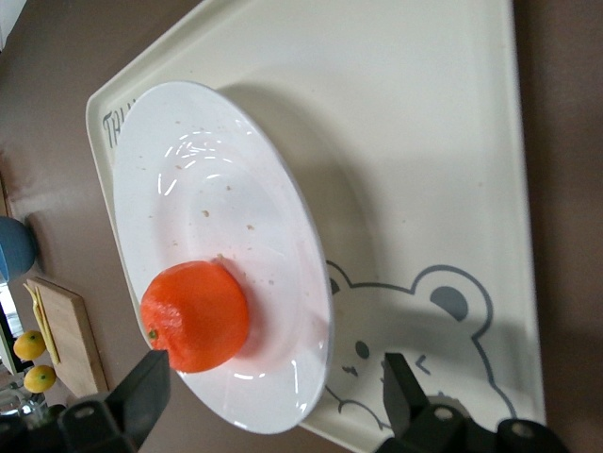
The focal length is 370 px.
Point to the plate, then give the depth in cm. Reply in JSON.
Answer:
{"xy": [218, 218], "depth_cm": 25.4}

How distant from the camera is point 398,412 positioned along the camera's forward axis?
4.94 inches

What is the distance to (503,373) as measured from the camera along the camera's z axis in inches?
6.00

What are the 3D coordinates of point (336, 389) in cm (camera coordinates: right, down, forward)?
(2.0, 9.9, 22.4)

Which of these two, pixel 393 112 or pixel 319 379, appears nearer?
pixel 393 112

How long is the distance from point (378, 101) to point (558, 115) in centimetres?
6.9

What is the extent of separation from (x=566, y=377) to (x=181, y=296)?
196 millimetres

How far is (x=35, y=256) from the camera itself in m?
0.75

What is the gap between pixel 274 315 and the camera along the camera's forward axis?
0.792 ft

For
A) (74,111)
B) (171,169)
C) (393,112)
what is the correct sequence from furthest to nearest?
(74,111) → (171,169) → (393,112)

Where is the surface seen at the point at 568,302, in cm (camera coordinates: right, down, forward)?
(9.8, 2.8, 13.4)

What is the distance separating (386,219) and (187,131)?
0.14 m

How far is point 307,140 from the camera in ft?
0.64

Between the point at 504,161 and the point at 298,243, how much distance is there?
102 millimetres

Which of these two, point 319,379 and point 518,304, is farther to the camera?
point 319,379

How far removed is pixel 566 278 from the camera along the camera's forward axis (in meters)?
0.13

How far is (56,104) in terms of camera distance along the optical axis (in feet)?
1.49

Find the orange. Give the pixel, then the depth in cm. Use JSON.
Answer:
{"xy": [194, 315], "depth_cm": 22.0}

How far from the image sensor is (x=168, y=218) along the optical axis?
288mm
